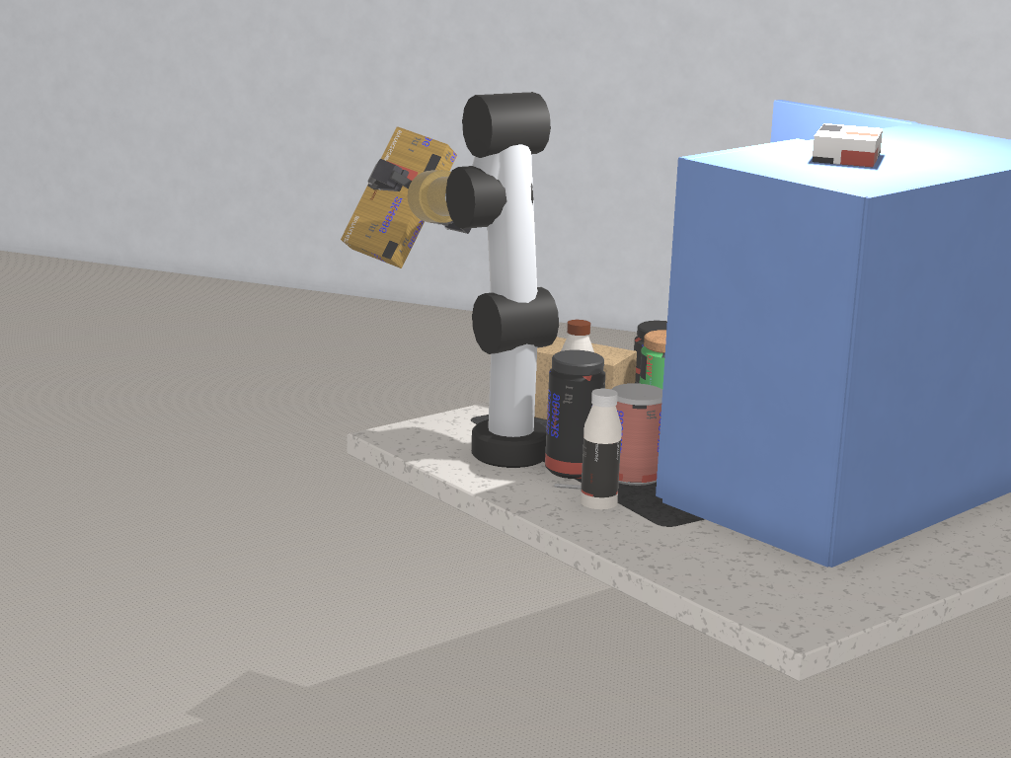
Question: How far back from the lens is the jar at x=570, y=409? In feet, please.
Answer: 7.1

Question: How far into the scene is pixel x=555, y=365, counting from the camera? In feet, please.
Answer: 7.1

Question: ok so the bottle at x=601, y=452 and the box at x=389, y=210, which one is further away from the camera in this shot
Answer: box

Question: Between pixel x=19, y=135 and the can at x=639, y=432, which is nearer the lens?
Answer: can at x=639, y=432

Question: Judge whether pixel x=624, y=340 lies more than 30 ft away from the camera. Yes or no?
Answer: No

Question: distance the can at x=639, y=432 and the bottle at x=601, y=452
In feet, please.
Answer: 0.3

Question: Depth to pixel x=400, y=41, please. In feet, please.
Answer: 16.8

